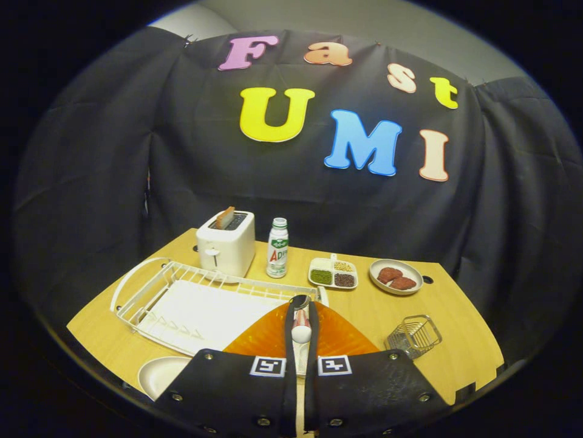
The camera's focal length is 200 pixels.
### In this photo, does the bench located at <446, 304> lie less than 20 cm from the point the shot was taken from?
No.

### Is the point at <269, 320> less than 20 cm from the camera?
Yes.

### Need to know the nearer one: the orange plate located at <269, 337> or the white dish rack located at <197, 304>.
The orange plate.

### Measure the straight-line distance from the orange plate located at <269, 337> to the spoon located at <300, 325>.
2.0 cm.

